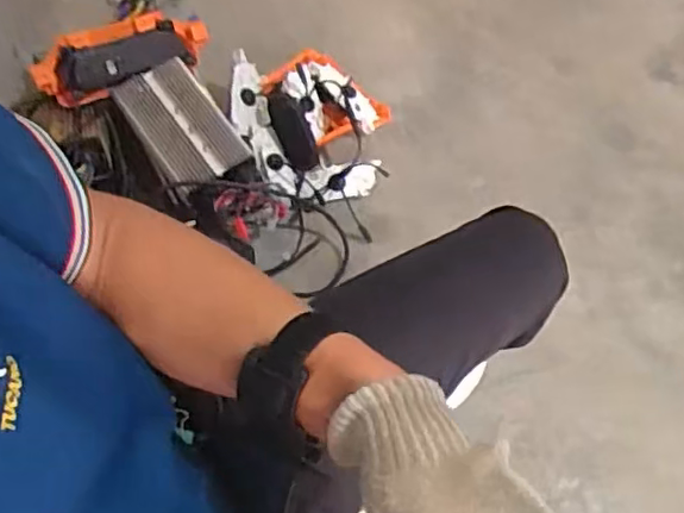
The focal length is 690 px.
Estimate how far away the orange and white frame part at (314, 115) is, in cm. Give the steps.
Edges: (228, 118), (389, 118)
Actual size ≈ 27.2 cm
Size in the image = 389 - 228 = 161 px
Depth = focal length * actual size / size in the image = 690 * 27.2 / 161 = 116.6 cm
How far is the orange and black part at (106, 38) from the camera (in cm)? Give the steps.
Edges: (31, 84), (208, 31)
Actual size ≈ 29.2 cm
Size in the image = sqrt((208 - 31)^2 + (84 - 31)^2) = 185 px
Depth = focal length * actual size / size in the image = 690 * 29.2 / 185 = 108.9 cm
